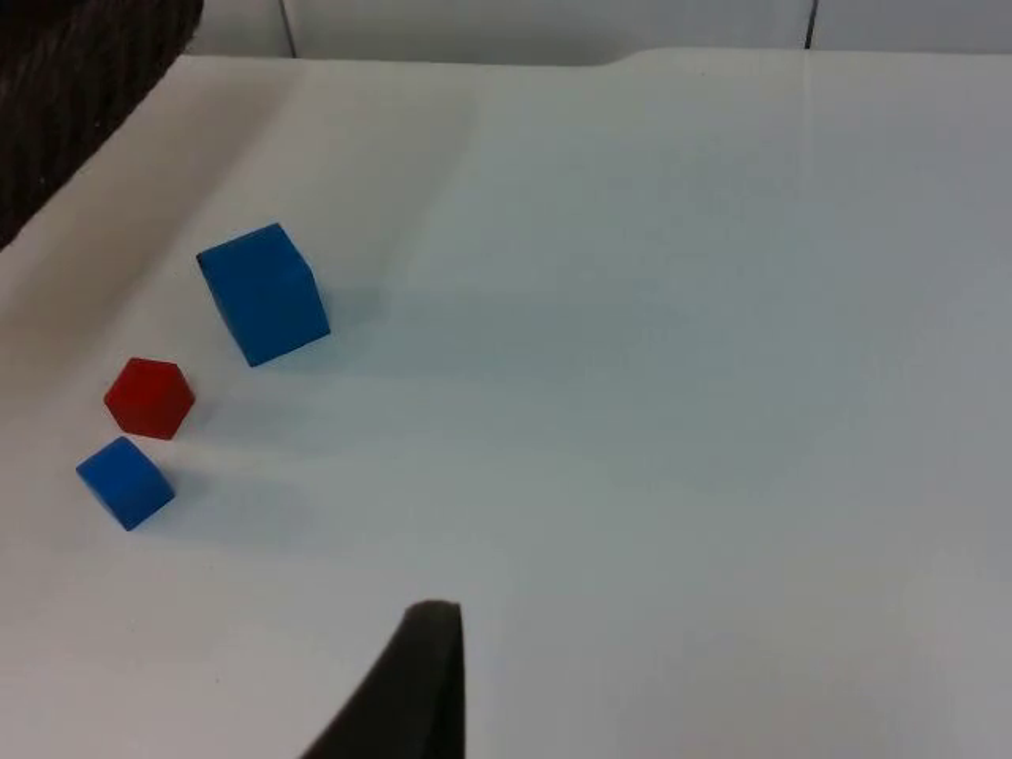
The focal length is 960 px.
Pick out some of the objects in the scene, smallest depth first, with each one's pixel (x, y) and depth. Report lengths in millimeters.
1. small blue cube: [119, 475], 468 mm
2. red cube: [151, 399], 498 mm
3. small blue cube: [264, 291], 514 mm

